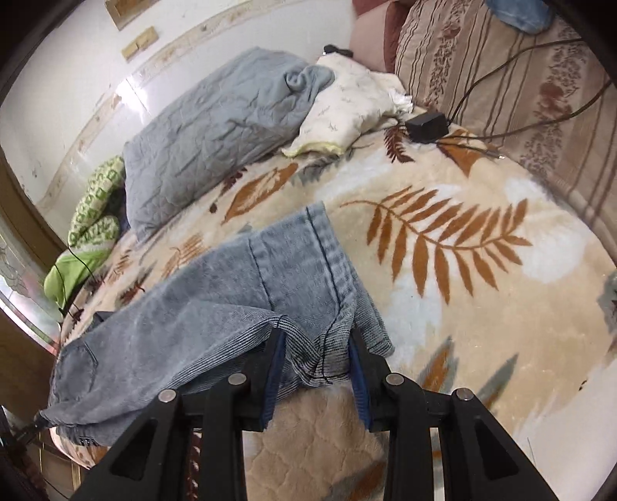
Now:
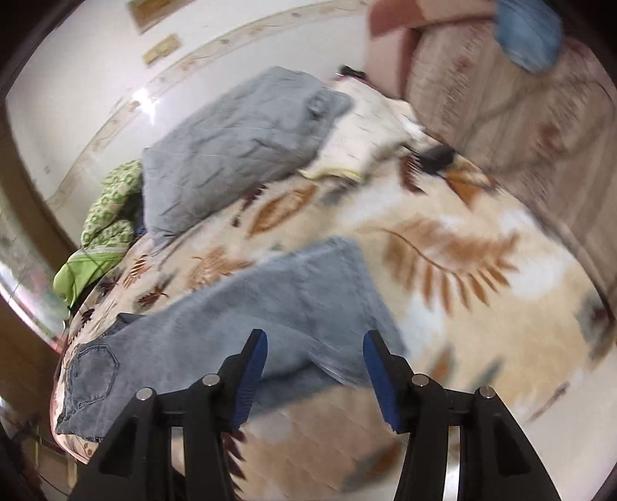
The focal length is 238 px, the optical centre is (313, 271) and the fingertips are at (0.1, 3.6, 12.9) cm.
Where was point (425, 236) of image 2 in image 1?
[416, 207]
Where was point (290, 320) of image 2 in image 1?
[248, 303]
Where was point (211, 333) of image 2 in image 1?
[173, 324]
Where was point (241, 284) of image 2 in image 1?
[200, 267]
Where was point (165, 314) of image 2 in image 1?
[135, 307]
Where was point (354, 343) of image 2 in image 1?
[319, 329]
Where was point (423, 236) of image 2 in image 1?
[414, 208]
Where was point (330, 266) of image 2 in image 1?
[292, 237]
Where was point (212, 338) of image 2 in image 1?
[173, 330]
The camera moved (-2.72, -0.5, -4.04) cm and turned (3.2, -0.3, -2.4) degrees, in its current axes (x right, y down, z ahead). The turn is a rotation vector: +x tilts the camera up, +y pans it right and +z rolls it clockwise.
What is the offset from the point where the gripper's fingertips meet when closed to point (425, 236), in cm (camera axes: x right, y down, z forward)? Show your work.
Same point in image 1: (416, 207)
Lens distortion: too large to triangulate
Estimated depth ≈ 25.3 cm
Right of the camera ≈ 13.1 cm
Down from the camera ≈ -4.2 cm
Offset = (right, down, depth) - fingertips = (13.1, -4.2, 25.3) - (0.1, 3.6, 12.9) = (13.0, -7.8, 12.4) cm
Between the fingers? no
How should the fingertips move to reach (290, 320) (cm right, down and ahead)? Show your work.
Same point in image 1: (248, 303)
Lens distortion: small
Without the rotation = (248, 303) rotated by (-3.2, 0.3, 2.4) degrees = (247, 314)
Parallax in x = 247 - 290 = -43 px
Pixels from centre = 247 - 313 = -66 px
Depth = (focal length * move right - pixels from centre * move ahead) / parallax = (238 * (-2.72) - (-66) * (-4.04)) / (-43) = (-647.36 - 266.64) / (-43) = -914 / (-43) = 21.3 cm
Right of the camera = (x - centre x) * depth / focal length = (290 - 313) * 21.3 / 238 = -2.1 cm
Down from the camera = (y - centre y) * depth / focal length = (320 - 271) * 21.3 / 238 = 4.4 cm
Offset = (right, down, depth) - fingertips = (-2.1, 4.4, 21.3) - (0.1, 3.6, 12.9) = (-2.2, 0.8, 8.4) cm
Between the fingers? no
